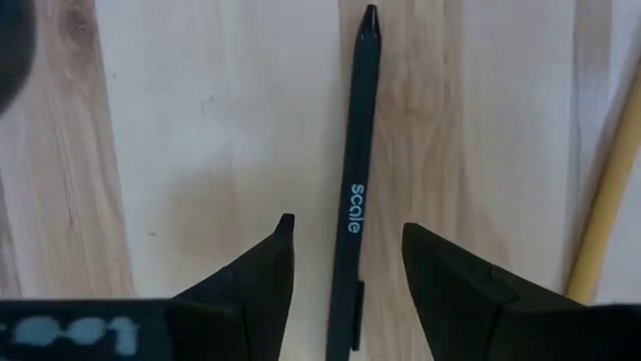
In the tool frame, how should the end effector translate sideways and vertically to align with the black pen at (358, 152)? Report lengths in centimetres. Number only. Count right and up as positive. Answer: (0.3, 2.5)
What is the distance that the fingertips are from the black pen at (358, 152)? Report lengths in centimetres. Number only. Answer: 3.3
